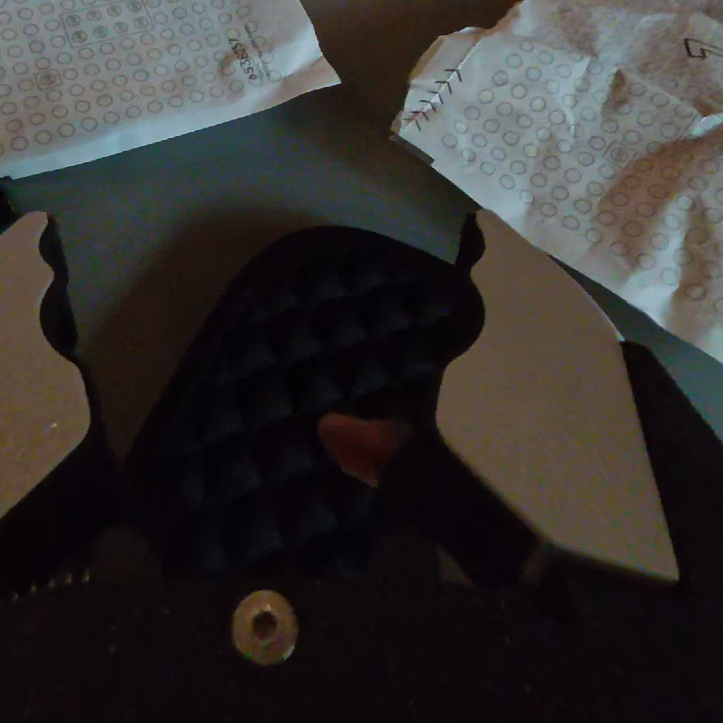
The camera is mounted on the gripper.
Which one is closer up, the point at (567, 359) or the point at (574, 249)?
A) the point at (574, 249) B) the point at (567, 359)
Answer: B) the point at (567, 359)
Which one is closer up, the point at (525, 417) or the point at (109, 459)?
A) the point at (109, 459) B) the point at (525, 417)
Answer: B) the point at (525, 417)
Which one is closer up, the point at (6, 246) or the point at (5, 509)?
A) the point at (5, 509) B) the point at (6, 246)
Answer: A) the point at (5, 509)
